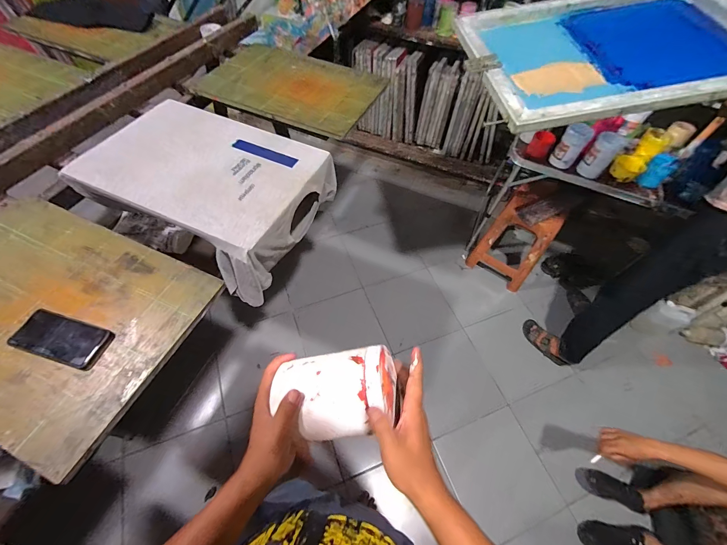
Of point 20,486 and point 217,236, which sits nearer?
point 217,236

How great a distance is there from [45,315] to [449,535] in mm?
768

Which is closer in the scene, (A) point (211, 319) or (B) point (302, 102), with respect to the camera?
(B) point (302, 102)

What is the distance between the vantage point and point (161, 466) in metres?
1.26

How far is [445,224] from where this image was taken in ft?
6.44

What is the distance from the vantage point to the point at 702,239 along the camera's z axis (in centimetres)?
91.5

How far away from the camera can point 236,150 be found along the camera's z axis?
88.5 cm

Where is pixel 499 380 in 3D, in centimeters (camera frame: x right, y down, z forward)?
(63.6, 50.1, 146.1)

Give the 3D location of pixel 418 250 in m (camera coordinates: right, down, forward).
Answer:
(0.321, -0.131, 1.846)

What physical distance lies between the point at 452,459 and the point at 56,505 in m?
1.45

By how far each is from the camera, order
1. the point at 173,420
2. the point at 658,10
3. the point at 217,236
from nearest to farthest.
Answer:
the point at 217,236
the point at 658,10
the point at 173,420

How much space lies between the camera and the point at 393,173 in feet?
7.08

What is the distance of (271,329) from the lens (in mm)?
1553

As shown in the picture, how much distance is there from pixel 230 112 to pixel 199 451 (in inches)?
87.24

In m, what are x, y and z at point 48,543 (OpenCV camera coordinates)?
(-1.069, 0.921, 1.065)

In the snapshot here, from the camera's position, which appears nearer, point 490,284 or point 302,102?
point 302,102

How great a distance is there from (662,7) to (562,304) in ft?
3.84

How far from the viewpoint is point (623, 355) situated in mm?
1496

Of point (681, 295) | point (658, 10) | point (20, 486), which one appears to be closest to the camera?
point (658, 10)

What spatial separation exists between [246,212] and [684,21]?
1.20 meters

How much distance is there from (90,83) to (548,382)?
82.71 inches

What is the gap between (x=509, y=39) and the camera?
0.82 metres

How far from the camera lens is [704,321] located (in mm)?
1528
